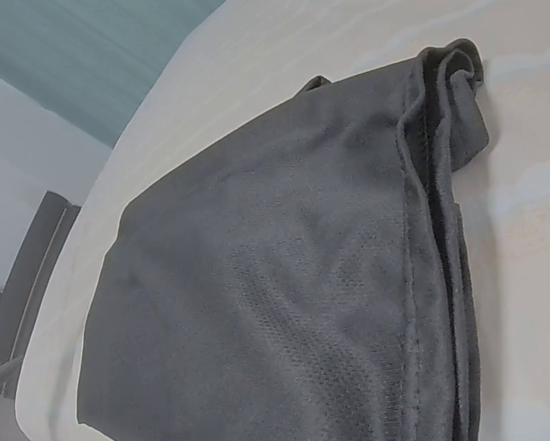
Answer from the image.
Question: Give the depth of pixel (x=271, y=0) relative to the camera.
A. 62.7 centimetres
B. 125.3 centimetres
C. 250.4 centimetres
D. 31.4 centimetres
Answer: A

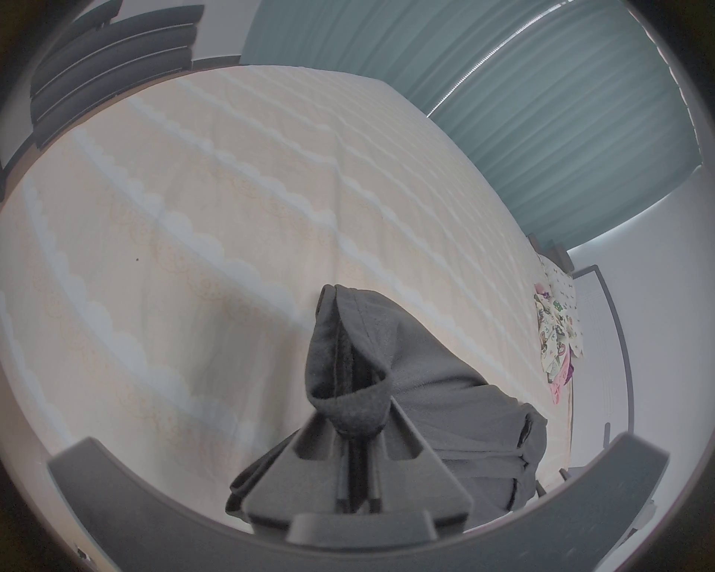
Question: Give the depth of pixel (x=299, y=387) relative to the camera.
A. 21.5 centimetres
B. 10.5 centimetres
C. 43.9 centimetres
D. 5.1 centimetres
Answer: B

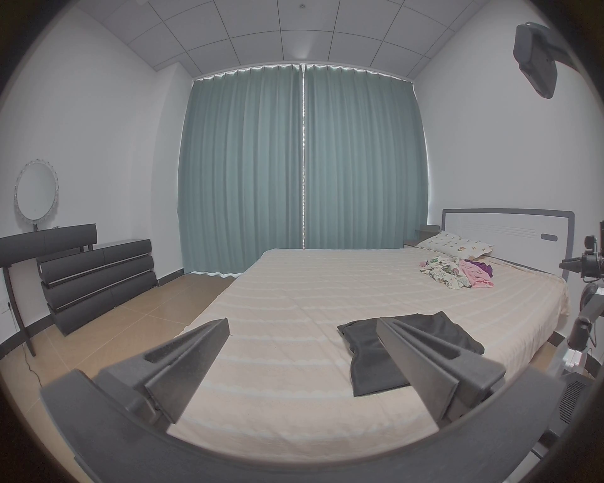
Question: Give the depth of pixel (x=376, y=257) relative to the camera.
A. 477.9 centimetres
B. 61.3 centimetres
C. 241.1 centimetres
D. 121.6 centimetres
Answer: D

